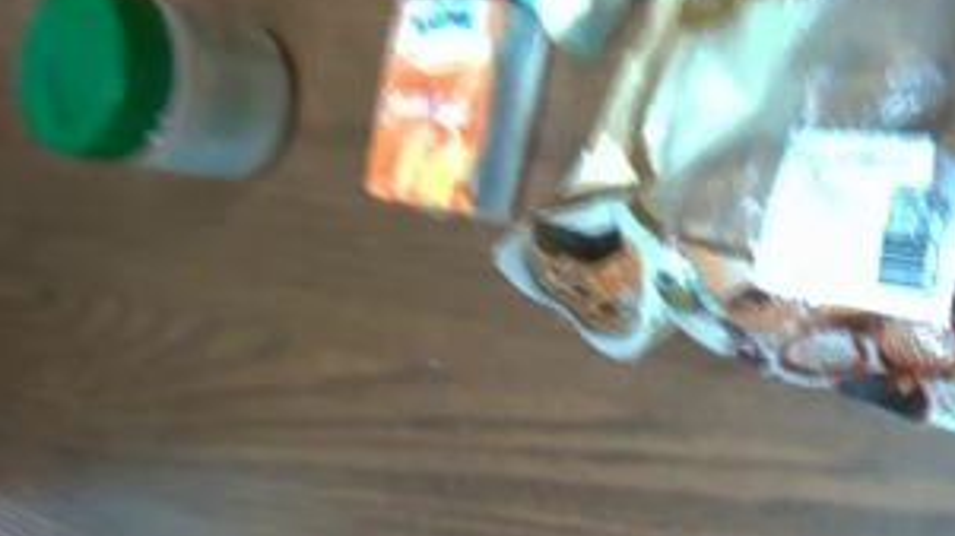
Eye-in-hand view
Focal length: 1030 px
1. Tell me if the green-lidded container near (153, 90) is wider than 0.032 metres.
Yes
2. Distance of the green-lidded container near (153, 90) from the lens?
37 centimetres
